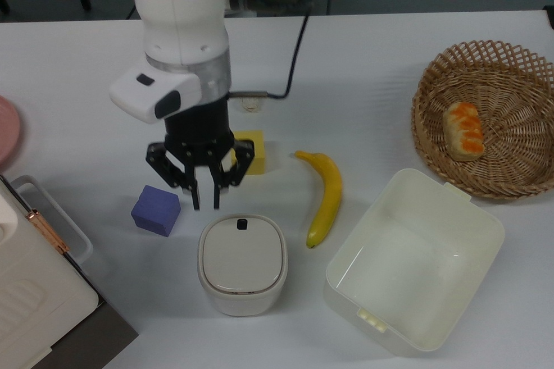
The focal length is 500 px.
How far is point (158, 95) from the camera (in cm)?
48.5
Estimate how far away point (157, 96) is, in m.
0.484
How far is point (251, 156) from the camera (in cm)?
60.8
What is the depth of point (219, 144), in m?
0.596
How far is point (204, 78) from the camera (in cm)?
50.3
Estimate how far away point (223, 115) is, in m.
0.559
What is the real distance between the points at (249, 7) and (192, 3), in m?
0.115
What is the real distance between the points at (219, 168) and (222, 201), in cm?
6.2
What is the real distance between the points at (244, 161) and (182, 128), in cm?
9.6
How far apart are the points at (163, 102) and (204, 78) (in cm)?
4.8
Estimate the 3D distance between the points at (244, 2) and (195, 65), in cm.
10.5
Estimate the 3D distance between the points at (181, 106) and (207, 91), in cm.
3.1
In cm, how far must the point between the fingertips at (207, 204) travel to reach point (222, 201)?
2.5
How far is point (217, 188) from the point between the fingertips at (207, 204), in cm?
4.6
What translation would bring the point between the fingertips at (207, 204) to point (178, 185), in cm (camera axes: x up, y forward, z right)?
2.5, -3.5, -3.2
